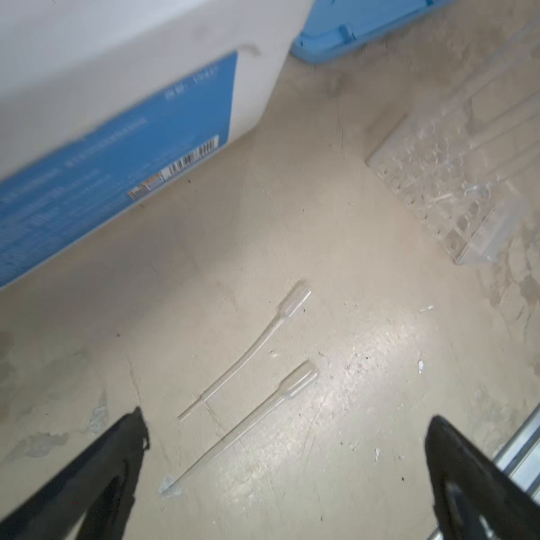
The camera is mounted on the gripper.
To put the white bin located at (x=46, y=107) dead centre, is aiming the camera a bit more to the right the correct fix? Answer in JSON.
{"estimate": "no"}
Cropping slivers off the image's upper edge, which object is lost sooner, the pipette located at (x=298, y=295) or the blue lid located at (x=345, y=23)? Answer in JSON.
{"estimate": "the blue lid"}
